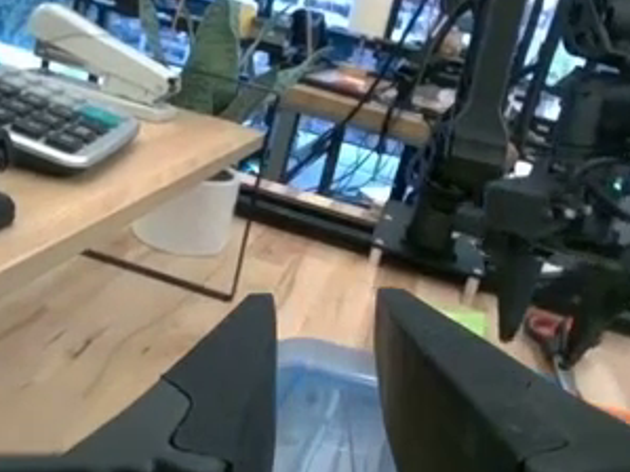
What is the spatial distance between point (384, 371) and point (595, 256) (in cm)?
44.0

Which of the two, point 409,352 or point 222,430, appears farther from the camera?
point 409,352

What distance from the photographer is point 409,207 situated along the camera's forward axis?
0.840 metres

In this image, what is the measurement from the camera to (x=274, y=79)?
0.594 metres

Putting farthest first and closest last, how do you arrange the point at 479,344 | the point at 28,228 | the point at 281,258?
the point at 281,258 → the point at 28,228 → the point at 479,344

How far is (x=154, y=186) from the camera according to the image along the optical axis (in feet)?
1.075

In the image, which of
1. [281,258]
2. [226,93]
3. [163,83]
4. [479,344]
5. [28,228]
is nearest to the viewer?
[479,344]

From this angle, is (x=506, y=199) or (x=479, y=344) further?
(x=506, y=199)

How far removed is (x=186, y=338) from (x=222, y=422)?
44.5cm

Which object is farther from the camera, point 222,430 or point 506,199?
point 506,199

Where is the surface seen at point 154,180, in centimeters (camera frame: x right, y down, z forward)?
(-8.1, -2.8, 33.8)

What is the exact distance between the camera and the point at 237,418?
6.6cm

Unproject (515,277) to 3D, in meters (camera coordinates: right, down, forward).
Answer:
(0.155, 0.031, 0.551)

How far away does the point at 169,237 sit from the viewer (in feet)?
2.051

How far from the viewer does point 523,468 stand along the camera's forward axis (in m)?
0.061

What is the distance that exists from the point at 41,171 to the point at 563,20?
0.419 metres

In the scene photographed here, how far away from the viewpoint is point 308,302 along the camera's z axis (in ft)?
2.008

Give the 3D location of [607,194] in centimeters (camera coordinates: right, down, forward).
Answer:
(20.5, -3.0, 49.7)

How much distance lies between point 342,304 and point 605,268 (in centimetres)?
22.7

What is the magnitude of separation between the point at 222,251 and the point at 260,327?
581 mm

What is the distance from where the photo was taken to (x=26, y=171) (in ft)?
0.967

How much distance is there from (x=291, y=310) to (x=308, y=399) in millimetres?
131

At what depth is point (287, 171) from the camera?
6.916 feet
